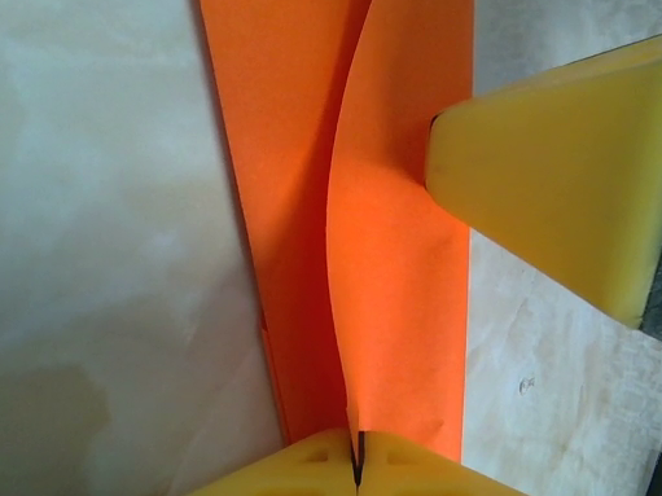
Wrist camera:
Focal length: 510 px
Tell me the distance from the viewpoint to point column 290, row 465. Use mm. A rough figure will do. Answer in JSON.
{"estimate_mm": 75}
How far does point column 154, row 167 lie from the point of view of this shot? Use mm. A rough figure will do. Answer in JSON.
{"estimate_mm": 69}
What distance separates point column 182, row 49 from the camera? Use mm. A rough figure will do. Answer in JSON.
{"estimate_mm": 72}
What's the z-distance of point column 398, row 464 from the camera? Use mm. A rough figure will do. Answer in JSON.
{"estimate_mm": 77}
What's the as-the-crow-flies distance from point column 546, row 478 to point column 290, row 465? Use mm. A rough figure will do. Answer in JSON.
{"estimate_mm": 163}
